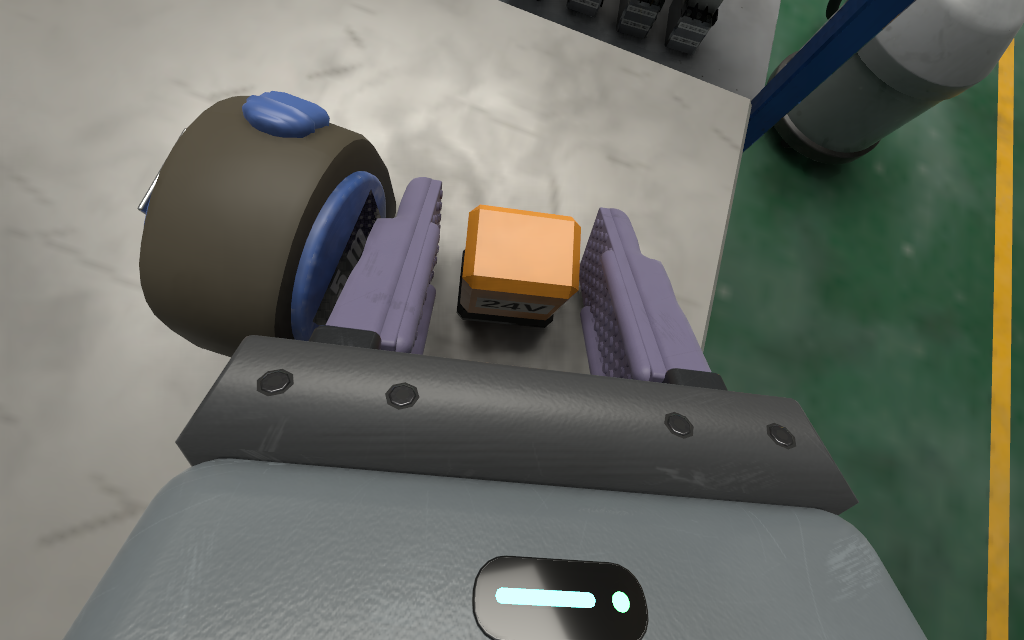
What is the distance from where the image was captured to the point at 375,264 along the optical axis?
0.323ft

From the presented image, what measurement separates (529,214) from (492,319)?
45 mm

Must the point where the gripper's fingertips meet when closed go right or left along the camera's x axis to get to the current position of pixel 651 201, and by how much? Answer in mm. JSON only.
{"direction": "right", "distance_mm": 59}

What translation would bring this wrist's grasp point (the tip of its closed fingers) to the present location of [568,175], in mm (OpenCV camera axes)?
(23, -29, 27)

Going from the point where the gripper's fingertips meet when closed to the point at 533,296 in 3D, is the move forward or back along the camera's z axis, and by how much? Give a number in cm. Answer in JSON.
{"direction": "back", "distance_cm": 2.8}

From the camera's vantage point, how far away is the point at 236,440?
0.05 meters

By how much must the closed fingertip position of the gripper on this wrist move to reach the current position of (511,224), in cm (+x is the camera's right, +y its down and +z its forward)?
(-0.1, 0.5, -2.9)

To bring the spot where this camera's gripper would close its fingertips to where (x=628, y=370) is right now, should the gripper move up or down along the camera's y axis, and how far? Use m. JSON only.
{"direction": "down", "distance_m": 0.045}

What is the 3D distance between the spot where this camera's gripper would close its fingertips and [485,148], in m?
0.05

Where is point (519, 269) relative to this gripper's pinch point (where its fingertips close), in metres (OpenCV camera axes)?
(0.001, 0.018, -0.031)

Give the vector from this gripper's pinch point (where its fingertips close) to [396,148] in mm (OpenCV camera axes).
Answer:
(-48, -37, 19)

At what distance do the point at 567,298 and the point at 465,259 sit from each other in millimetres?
31

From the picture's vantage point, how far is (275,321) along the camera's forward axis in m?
0.10

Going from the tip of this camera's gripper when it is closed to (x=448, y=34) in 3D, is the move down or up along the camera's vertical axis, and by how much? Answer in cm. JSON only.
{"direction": "up", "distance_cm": 9.2}

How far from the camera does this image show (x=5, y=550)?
0.12 meters

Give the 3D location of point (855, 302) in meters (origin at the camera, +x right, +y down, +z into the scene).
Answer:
(0.943, -0.048, 1.156)

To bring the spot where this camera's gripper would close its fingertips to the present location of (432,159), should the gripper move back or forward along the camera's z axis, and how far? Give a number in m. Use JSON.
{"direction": "forward", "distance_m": 0.020}

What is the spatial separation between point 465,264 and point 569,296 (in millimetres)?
31

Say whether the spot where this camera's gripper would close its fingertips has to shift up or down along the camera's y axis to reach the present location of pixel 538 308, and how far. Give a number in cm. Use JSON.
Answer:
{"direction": "down", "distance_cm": 2.9}

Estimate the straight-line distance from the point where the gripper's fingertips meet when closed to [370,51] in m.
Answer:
0.10
